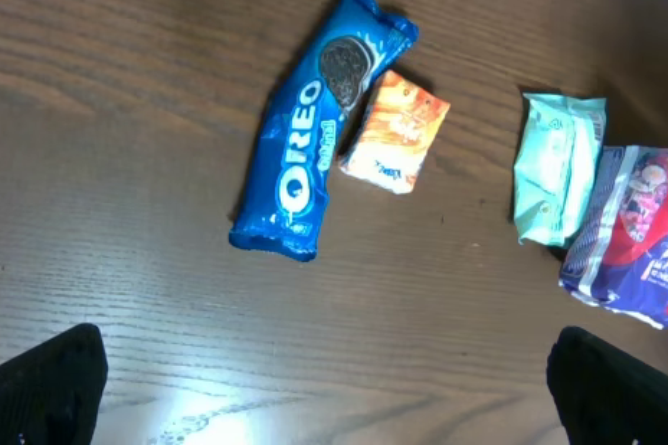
Should you shift left or right to be lined up with the blue Oreo pack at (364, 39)?
(A) left (B) right
(B)
Determine whether the gripper is lined up with the orange packet at (405, 113) to a tolerance of 30 mm.
(A) No (B) Yes
(A)
How far do I need to slide sideways to line up with the mint-green packet at (566, 123)?
(A) left by 184 mm (B) right by 184 mm
(B)
How far forward is the mint-green packet at (566, 123), measured from the fingertips along where the gripper points?
(A) 188 mm (B) 388 mm (C) 270 mm (D) 131 mm
(C)
Along the line the hand is pointing, how far ahead of the fingertips does the orange packet at (405, 113) lie?
(A) 233 mm (B) 148 mm
(A)
how far forward along the tool axis is the blue Oreo pack relative to the finger tips
(A) 243 mm (B) 408 mm (C) 685 mm (D) 145 mm
(A)
